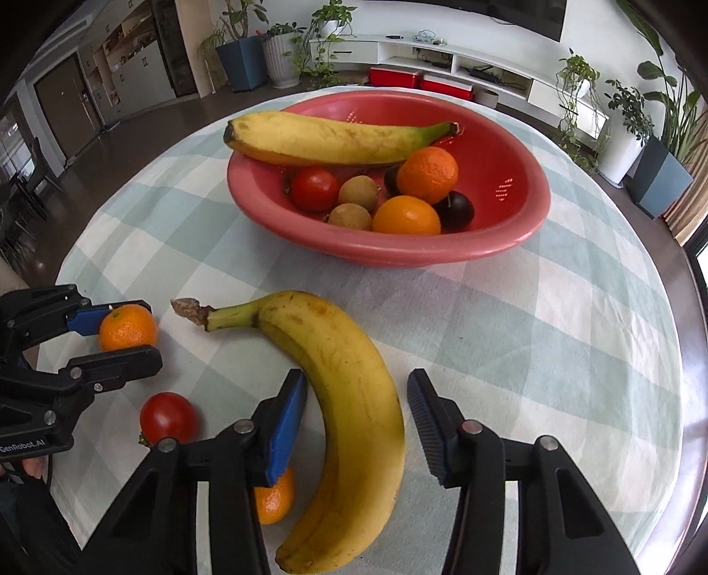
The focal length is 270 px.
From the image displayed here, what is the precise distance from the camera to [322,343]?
10.8 centimetres

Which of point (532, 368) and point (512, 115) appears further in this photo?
point (512, 115)

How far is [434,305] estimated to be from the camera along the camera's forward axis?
142 millimetres

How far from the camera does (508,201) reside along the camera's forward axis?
0.451 feet

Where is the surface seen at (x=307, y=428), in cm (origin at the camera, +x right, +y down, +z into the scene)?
(-2.2, 5.6, 11.6)

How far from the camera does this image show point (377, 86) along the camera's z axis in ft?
4.94

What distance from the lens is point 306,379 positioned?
116mm

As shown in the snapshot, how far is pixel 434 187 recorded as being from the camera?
0.441 feet

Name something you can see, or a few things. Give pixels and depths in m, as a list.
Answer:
- red bowl [398,256]: 0.094 m
- large banana [355,399]: 0.096 m
- tomato [168,419]: 0.094 m

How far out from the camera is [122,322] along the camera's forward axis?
3.92 inches

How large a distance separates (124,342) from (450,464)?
0.15 metres

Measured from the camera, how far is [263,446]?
2.74 inches

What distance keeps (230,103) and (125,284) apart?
232.0cm

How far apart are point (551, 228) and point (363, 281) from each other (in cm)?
16.5

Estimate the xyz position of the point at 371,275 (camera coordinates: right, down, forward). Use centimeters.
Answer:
(1.0, -1.8, 15.3)

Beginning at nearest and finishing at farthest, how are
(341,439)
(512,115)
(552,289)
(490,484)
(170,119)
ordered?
(490,484), (341,439), (552,289), (512,115), (170,119)

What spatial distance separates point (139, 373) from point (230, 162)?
123 millimetres

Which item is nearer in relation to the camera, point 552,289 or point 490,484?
point 490,484
